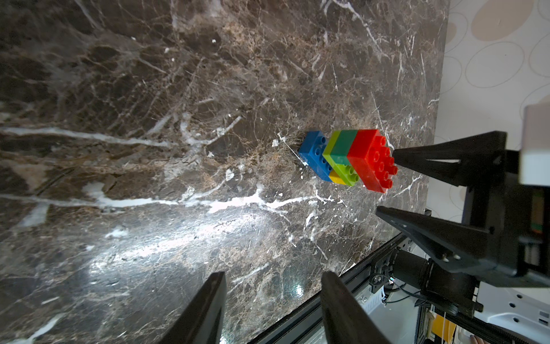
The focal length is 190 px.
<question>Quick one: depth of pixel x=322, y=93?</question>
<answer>256mm</answer>
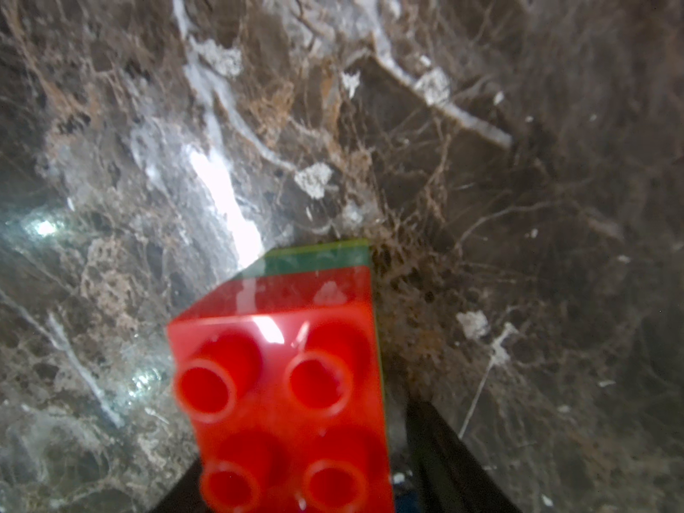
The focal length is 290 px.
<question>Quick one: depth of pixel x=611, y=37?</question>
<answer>72mm</answer>
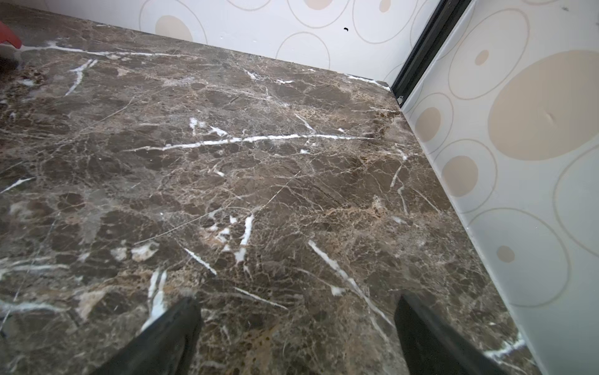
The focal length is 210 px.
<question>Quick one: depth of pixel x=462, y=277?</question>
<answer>196mm</answer>
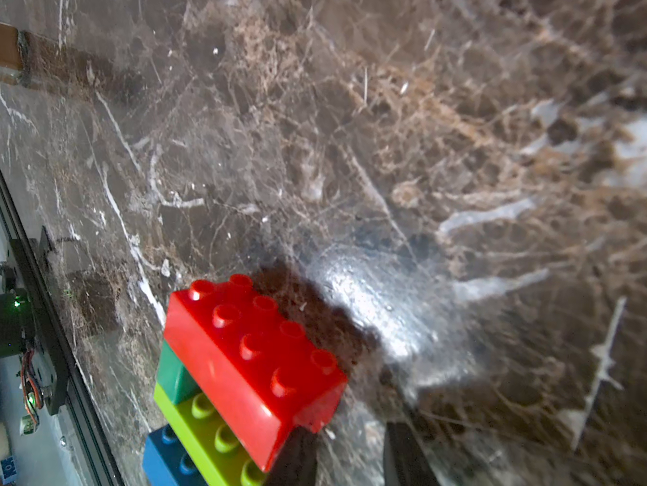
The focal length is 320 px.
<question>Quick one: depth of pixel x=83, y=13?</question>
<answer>244mm</answer>
